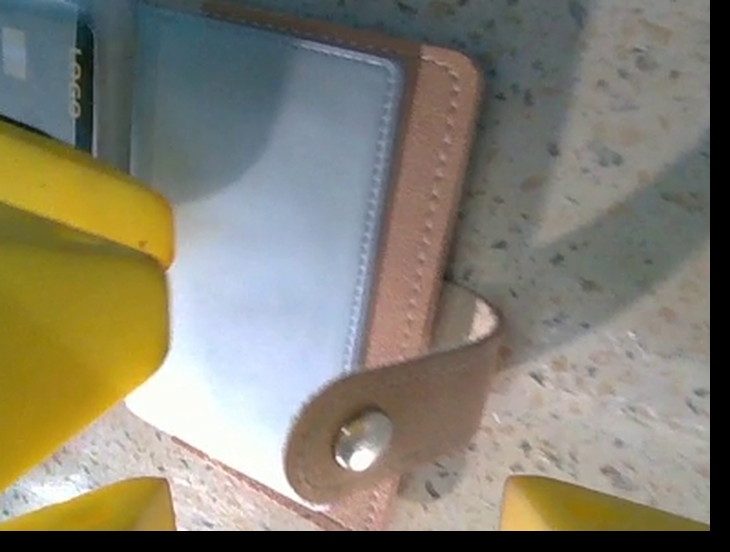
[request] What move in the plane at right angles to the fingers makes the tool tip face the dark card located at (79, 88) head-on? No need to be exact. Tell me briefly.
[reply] About 5 centimeters left and 4 centimeters up.
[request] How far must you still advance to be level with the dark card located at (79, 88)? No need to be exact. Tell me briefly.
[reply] Something like 8 centimeters.
